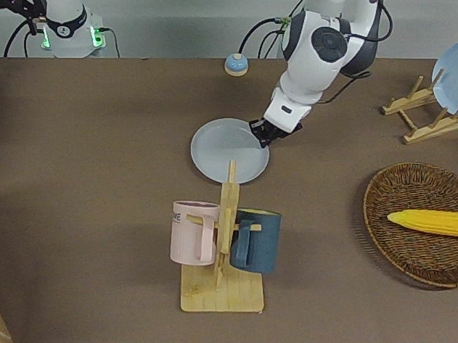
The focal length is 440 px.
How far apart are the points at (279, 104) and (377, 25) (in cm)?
24.3
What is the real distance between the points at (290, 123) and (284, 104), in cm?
4.0
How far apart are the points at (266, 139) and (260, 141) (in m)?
0.024
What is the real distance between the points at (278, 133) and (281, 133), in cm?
0.7
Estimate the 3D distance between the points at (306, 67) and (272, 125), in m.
0.210
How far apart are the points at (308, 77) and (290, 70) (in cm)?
4.5
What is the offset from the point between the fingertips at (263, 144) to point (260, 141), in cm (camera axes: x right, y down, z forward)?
-0.9, -0.7, -2.5
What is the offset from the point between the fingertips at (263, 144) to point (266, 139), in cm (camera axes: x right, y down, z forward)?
0.2, -1.2, -4.7
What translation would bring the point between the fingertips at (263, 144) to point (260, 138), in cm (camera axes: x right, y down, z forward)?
-1.5, -1.4, -6.0
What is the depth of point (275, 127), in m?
0.980
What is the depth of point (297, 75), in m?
0.824
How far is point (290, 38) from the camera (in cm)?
84.9
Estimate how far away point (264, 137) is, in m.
1.033
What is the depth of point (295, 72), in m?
0.826
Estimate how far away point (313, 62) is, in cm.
78.5
